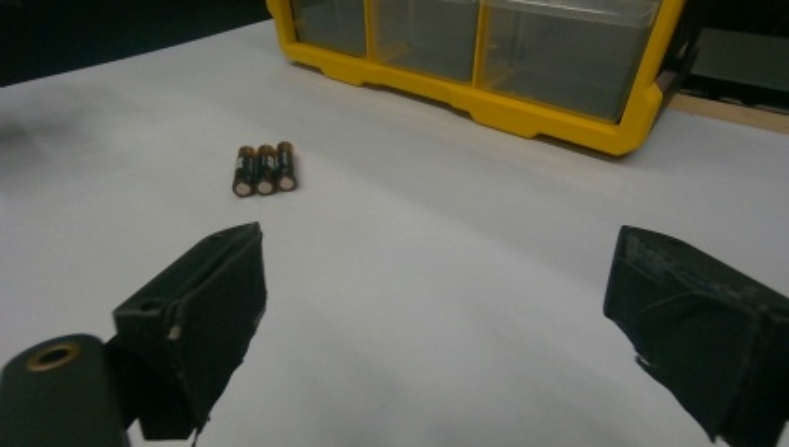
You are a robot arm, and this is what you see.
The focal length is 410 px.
Prompt: Say the batteries is blown rightward. Does it drift toward the middle or the edge of the image?
Response: the middle

Prompt: The organizer at 521,64 should sit in the middle of the final image. Adding canvas is not allowed, only trimming: which side, left or right?
Response: left

Prompt: Is it false that the batteries sits left of the photo's centre?
Response: no

